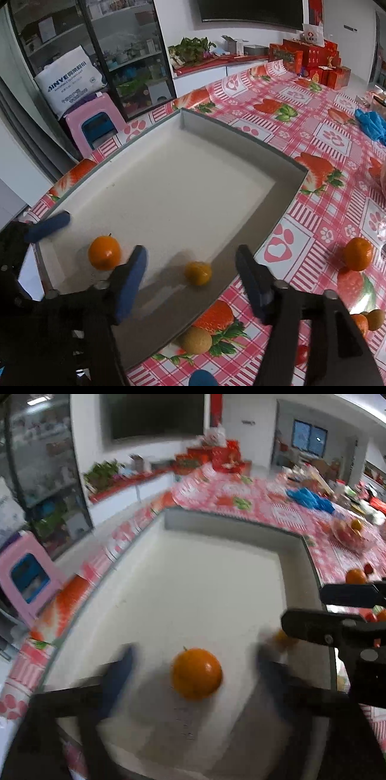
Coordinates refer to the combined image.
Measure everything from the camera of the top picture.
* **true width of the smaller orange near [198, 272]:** 1 inch
